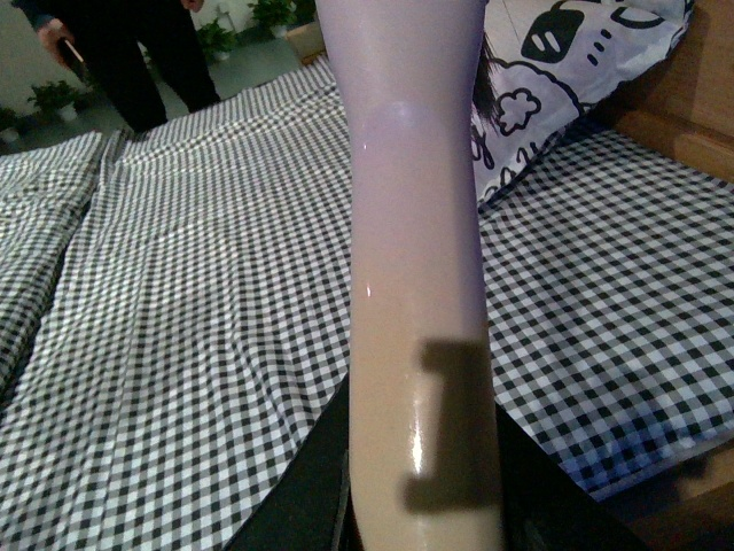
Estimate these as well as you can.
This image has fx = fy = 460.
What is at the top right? A white pillow with black cartoon drawings
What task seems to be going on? The robot seems to be working over a bed, but the exact task isn't clear.
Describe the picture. A glossy, pale, elongated object fills the center of the view above a bed with black-and-white checkered bedding, with a cartoon-print pillow, a standing person and potted plants behind.
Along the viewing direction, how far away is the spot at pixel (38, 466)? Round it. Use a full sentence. The camera's distance to the spot at pixel (38, 466) comes out to 56 centimetres.
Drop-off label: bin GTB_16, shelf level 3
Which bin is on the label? GTB_16
